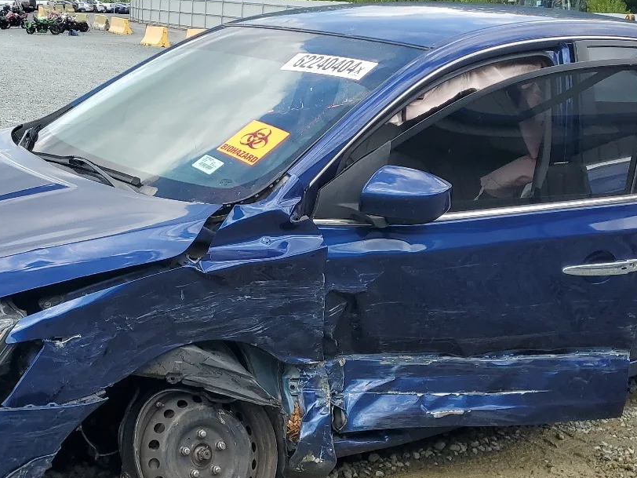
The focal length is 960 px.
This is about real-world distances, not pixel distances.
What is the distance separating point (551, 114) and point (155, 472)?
185cm

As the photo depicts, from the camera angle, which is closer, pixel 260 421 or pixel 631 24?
pixel 260 421

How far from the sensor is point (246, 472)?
302cm

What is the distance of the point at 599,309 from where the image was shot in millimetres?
3530

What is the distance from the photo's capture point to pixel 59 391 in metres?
2.53

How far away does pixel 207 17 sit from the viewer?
156ft

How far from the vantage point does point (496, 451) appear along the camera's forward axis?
3876 mm

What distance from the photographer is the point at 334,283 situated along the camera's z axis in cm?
303

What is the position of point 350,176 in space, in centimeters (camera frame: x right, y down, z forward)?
(10, -20, 310)

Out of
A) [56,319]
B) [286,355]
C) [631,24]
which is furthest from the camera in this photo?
[631,24]

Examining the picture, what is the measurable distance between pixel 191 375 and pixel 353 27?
5.36ft

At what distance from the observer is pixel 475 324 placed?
3.34m

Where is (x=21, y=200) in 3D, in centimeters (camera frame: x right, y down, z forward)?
(-93, -12, 297)

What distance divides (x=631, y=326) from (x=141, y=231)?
1929 millimetres

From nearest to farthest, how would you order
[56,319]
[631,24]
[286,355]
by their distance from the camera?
1. [56,319]
2. [286,355]
3. [631,24]

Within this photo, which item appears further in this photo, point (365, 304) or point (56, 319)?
point (365, 304)

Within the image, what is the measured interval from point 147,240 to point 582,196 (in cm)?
166

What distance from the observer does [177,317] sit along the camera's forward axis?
2.73 metres

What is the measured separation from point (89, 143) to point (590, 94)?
6.04ft

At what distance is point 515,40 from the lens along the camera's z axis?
3520mm

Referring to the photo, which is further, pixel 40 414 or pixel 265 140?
pixel 265 140

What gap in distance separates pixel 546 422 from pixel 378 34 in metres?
1.55

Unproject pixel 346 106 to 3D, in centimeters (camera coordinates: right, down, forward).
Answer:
(9, -43, 322)
